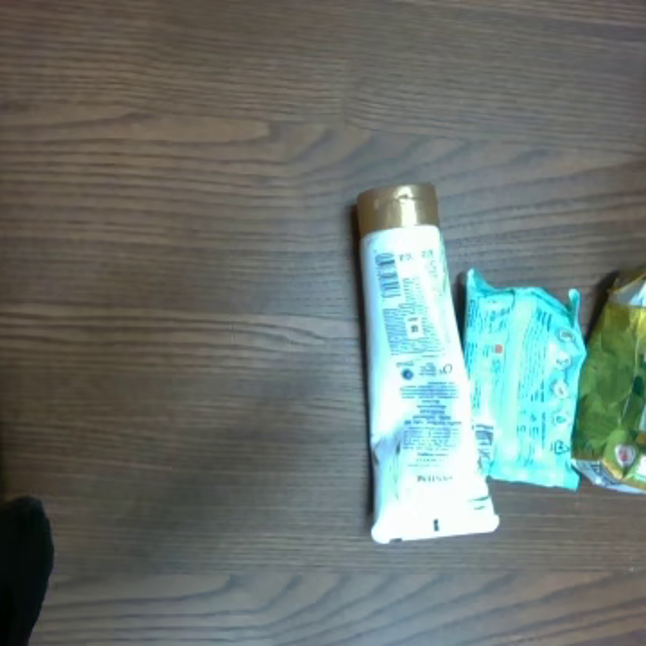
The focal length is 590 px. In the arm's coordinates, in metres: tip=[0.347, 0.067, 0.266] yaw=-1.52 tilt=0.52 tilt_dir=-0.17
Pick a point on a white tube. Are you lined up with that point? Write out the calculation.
White tube: at (419, 388)
Spot straight below the gripper: (287, 400)
Gap right in the picture ≈ 0.076 m
Gap up in the picture ≈ 0.010 m
Picture right, in the arm's axes = (cos(yaw), sin(yaw)) = (cos(-1.52), sin(-1.52)) = (0.051, -0.999)
Picture up, in the arm's axes = (-sin(yaw), cos(yaw)) = (0.999, 0.051)
Move = gap right · picture right + gap up · picture up = 0.076 · (0.051, -0.999) + 0.010 · (0.999, 0.051) = (0.014, -0.075) m
Target = tip + move = (0.347, 0.067) + (0.014, -0.075) = (0.361, -0.008) m
Length of the move = √(0.014² + (-0.075)²) = 0.076 m
Lined up (within 0.02 m)? 0.076 ≥ 0.02, so no
